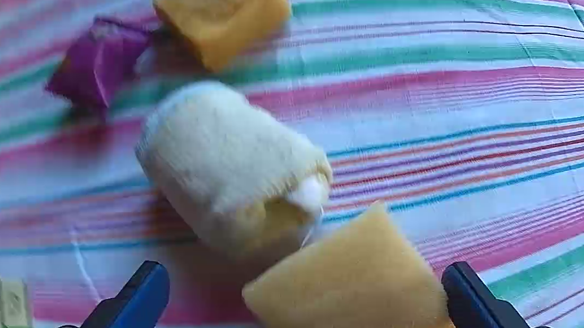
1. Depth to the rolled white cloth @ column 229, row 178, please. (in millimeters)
114 millimeters from the camera.
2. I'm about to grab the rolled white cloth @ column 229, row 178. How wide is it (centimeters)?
Best guess: 5.4 centimeters.
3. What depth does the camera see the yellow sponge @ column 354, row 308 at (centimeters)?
About 10.3 centimeters from the camera.
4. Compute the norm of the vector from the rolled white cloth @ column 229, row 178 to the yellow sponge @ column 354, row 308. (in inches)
My estimate is 2.4 inches.
